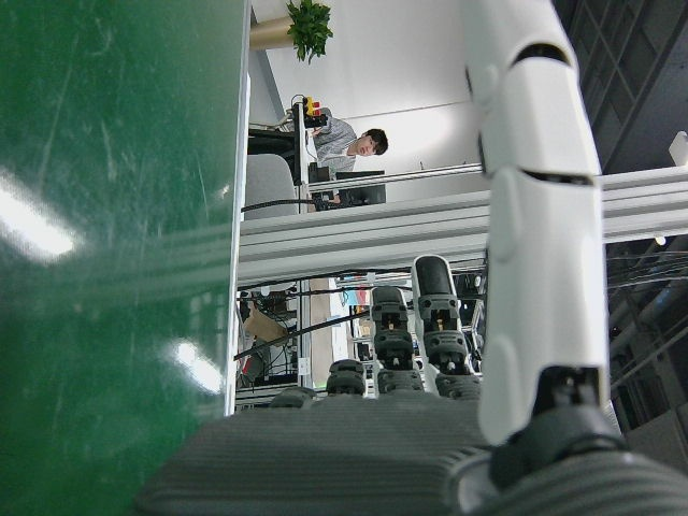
Input: Report the depth value at the spot at [300, 444]. I need it in millimeters. Return JSON.
Output: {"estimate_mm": 88}
Input: Is it more than 430 mm from the camera to the spot at [131, 159]? Return JSON.
Output: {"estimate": false}
Input: Can you tell how much farther the camera is from the spot at [103, 358] than from the spot at [608, 478]? I need it in millimeters. Return JSON.
Output: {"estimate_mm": 104}
